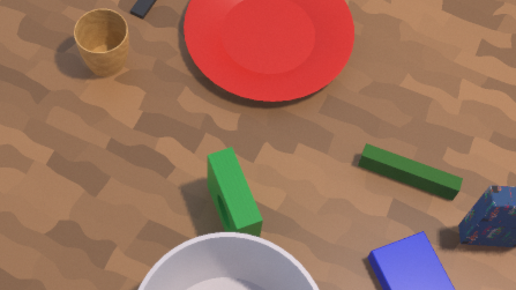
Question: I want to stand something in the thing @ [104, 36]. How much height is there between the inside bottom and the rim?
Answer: 4.7 cm.

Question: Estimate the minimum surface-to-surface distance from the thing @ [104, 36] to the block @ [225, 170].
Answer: 12.9 cm.

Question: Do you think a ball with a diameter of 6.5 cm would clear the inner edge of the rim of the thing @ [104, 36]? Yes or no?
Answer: No.

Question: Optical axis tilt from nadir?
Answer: 26°.

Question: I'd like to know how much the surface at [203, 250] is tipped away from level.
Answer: 86°.

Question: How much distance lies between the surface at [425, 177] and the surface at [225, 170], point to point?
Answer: 16.6 cm.

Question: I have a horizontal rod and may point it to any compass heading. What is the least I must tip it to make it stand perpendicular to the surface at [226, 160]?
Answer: 90°.

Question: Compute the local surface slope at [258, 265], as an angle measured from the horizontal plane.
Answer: 79°.

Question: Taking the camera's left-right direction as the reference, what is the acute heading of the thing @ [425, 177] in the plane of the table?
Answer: 21°.

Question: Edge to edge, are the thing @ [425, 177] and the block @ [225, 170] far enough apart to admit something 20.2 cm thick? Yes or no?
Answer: No.

